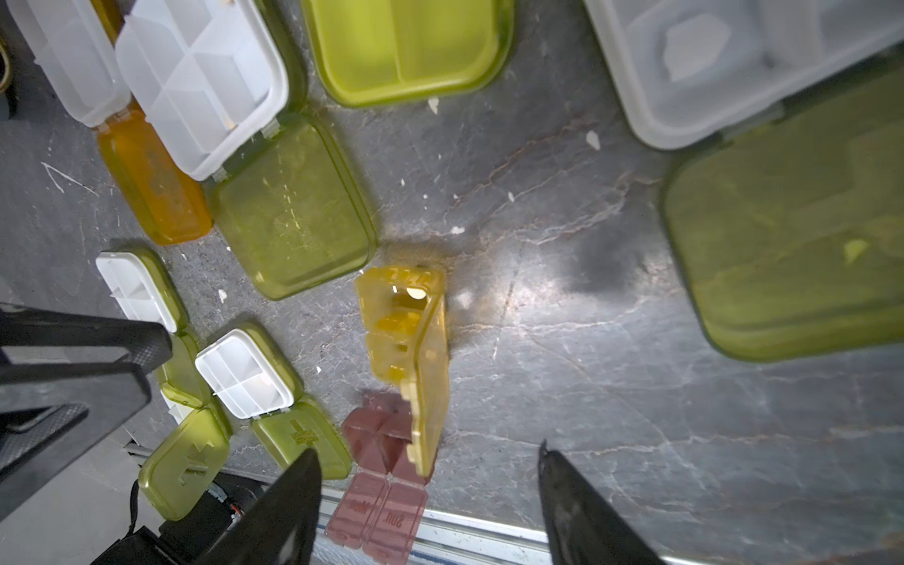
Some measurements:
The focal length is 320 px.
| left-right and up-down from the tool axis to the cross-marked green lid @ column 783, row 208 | Right: 10.3 centimetres; up: 6.4 centimetres. |
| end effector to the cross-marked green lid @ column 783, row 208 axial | 3.2 centimetres. |
